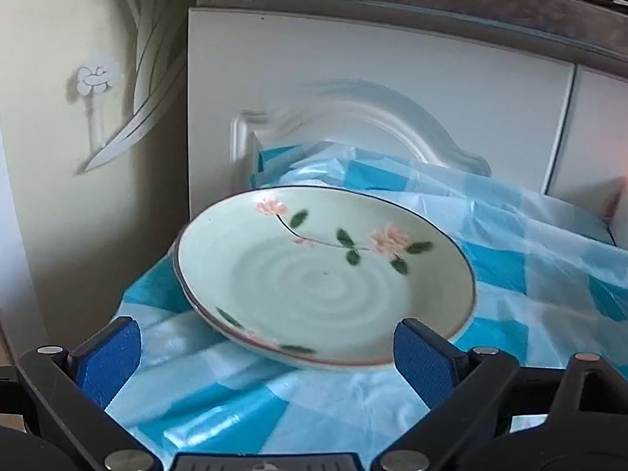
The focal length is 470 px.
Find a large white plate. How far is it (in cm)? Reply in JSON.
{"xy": [308, 277], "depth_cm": 28.3}
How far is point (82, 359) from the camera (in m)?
0.095
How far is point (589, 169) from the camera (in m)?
0.399
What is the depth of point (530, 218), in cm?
38.6
